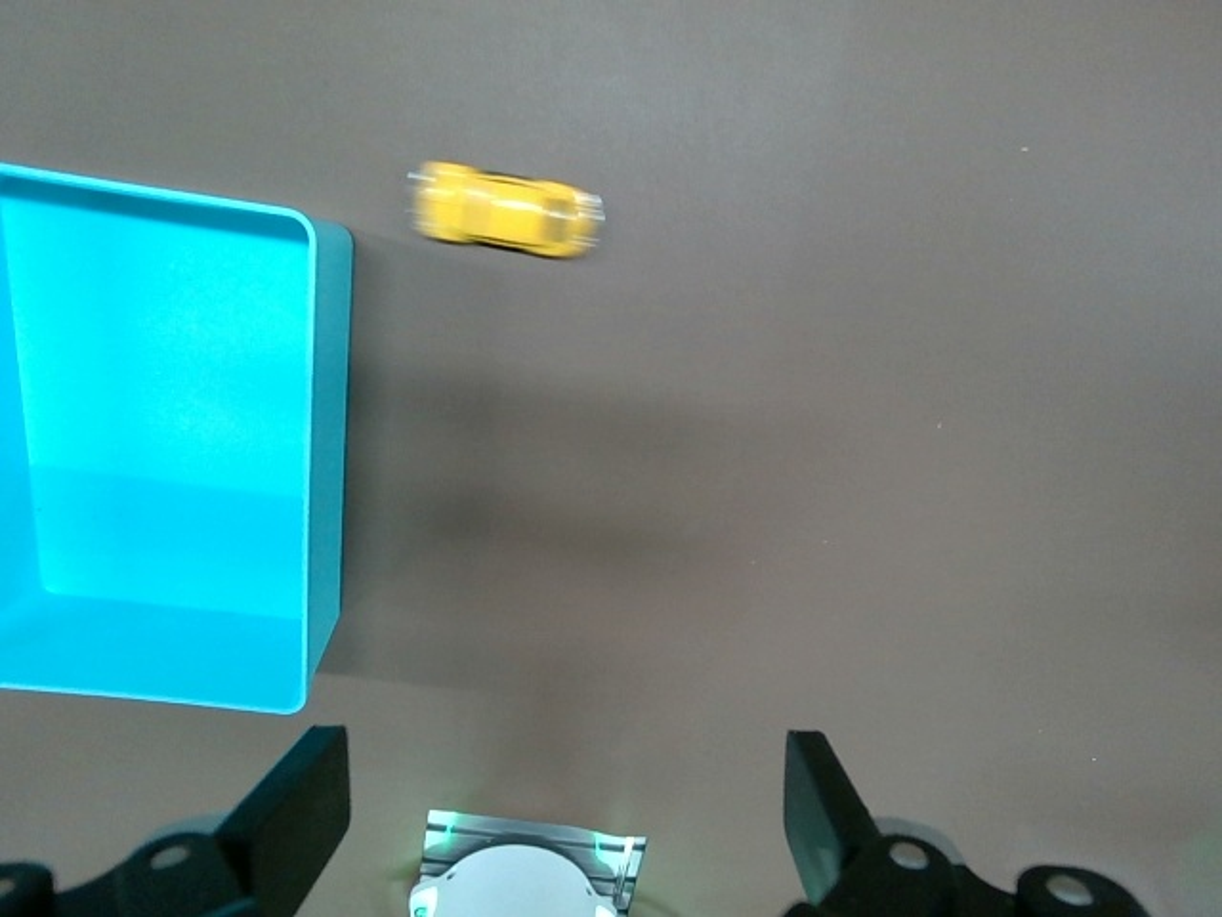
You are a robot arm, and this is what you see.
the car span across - 4.6 centimetres
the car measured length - 12.3 centimetres
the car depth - 48.6 centimetres
